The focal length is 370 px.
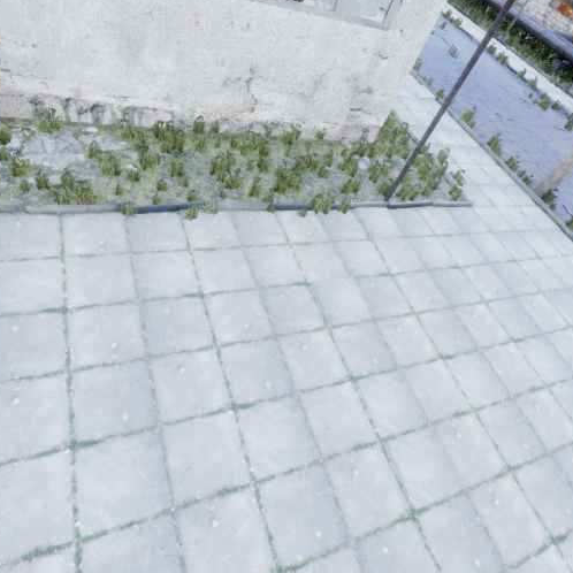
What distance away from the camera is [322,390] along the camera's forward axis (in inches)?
222

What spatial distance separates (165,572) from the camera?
12.3ft

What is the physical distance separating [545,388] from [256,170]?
7.49 metres

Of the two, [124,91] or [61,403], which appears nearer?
[61,403]

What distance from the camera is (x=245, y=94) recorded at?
345 inches

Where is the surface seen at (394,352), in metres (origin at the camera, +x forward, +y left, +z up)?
(6.53, -1.90, -1.19)

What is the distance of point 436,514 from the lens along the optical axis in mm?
4964

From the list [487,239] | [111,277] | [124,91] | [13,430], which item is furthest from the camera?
[487,239]

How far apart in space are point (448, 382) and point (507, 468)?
1529 millimetres

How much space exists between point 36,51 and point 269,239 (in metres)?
5.37

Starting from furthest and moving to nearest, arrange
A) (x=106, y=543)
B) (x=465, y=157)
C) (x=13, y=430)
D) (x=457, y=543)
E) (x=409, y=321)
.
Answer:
(x=465, y=157), (x=409, y=321), (x=457, y=543), (x=13, y=430), (x=106, y=543)

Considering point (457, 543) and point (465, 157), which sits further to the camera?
point (465, 157)

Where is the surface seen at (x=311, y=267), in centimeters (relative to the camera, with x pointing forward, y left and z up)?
(725, -47, 35)

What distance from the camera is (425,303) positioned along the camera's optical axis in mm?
7568

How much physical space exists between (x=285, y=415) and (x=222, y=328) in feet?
5.50

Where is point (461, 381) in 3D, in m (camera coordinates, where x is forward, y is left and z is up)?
(6.57, -3.12, -1.72)

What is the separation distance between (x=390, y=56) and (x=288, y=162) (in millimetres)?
3500

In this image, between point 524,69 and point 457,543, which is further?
point 524,69

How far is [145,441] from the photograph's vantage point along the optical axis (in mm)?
4477

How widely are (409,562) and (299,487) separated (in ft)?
5.34

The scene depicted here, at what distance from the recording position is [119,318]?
5.41 meters

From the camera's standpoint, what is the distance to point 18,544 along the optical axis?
354 centimetres

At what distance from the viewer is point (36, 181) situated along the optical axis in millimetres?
6327
